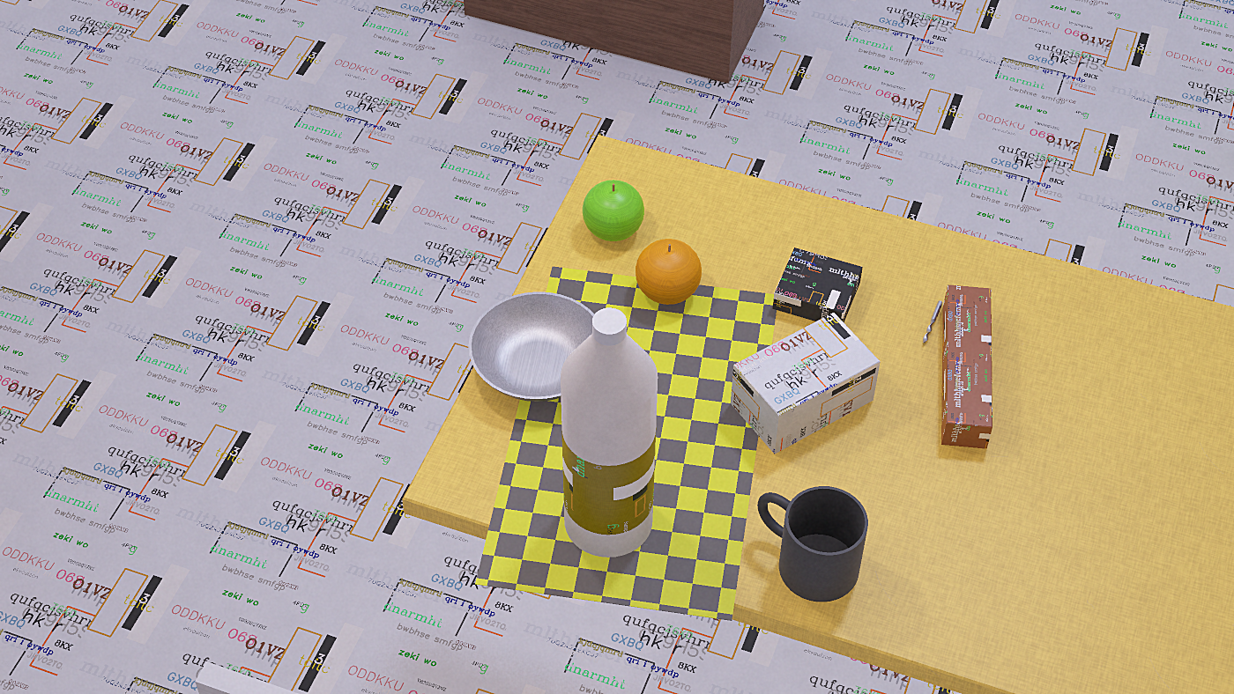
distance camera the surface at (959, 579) About 6.3 ft
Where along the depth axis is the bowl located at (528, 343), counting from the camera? About 6.9 ft
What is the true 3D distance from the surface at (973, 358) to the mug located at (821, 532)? About 0.9 ft
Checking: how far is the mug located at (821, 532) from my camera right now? About 6.4 ft
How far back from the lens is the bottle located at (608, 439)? About 5.8 ft
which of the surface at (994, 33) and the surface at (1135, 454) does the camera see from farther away The surface at (994, 33)
